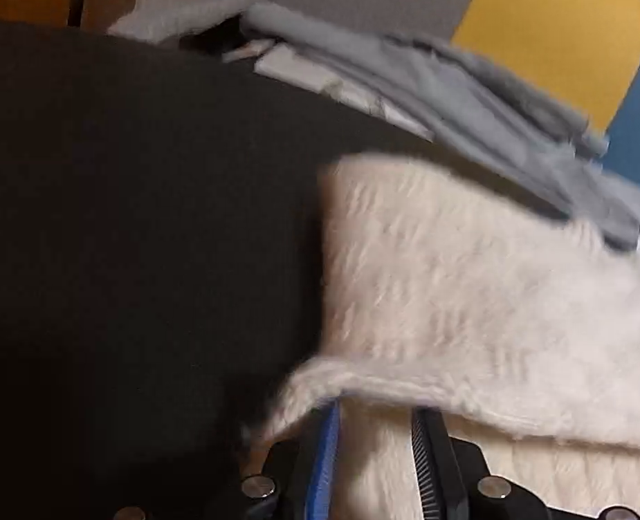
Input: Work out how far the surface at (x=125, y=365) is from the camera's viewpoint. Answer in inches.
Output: 5.4 in.
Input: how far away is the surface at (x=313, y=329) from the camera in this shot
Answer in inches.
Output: 6.8 in.
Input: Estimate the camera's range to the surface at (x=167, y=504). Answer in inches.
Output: 4.3 in.
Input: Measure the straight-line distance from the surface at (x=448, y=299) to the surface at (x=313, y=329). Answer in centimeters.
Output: 5.7 cm.
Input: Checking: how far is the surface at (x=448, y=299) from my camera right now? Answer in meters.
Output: 0.166 m.
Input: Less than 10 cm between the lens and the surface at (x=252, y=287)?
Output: No.
